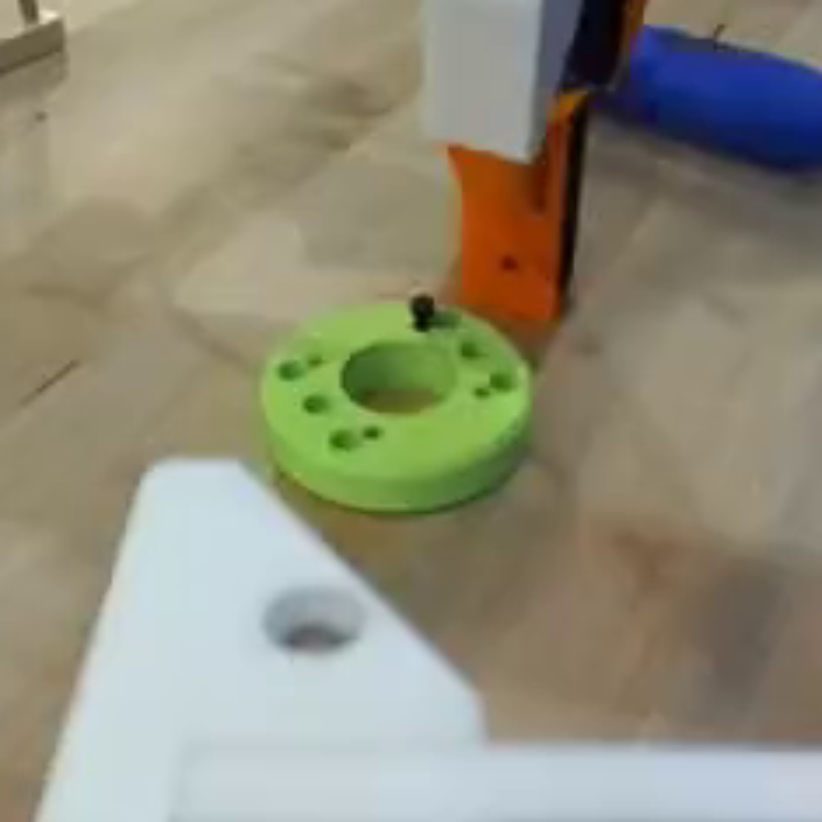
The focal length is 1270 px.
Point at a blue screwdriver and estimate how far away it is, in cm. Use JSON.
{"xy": [725, 99], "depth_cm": 55.9}
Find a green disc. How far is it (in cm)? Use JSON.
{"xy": [393, 397], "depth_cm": 42.9}
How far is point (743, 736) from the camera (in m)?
0.334
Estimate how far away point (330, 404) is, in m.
0.403
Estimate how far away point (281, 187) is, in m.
0.543
